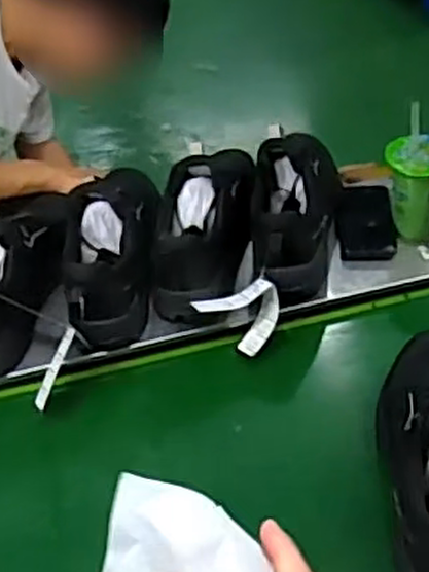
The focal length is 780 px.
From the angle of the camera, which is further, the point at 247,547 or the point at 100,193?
the point at 100,193

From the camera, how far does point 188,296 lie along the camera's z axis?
102.3 centimetres

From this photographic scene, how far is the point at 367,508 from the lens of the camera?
0.837 meters

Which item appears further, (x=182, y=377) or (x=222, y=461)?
(x=182, y=377)

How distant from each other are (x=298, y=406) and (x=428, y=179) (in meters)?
0.362

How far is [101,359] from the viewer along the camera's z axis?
3.344 feet

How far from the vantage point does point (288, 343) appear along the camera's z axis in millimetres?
1043

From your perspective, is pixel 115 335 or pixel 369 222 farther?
pixel 369 222

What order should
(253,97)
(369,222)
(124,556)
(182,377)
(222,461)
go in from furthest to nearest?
1. (253,97)
2. (369,222)
3. (182,377)
4. (222,461)
5. (124,556)

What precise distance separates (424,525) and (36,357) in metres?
0.595

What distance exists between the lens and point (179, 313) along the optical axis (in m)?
1.028

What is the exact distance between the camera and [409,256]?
1.091m

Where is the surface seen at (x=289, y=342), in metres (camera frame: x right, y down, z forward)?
(0.101, 0.076, 1.045)

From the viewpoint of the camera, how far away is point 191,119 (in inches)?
107.31

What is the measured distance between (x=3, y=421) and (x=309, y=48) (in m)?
2.226

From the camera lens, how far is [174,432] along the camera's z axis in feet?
3.022

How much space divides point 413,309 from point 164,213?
363 mm

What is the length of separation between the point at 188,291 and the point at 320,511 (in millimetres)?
337

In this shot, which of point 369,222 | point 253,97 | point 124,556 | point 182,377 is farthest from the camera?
point 253,97

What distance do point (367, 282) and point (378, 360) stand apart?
12.4 centimetres

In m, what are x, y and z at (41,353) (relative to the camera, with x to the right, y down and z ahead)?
(-0.239, 0.094, 1.097)

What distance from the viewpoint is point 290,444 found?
35.88 inches

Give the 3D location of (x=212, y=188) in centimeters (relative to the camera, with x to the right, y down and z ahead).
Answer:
(-0.2, -12.7, 103.8)
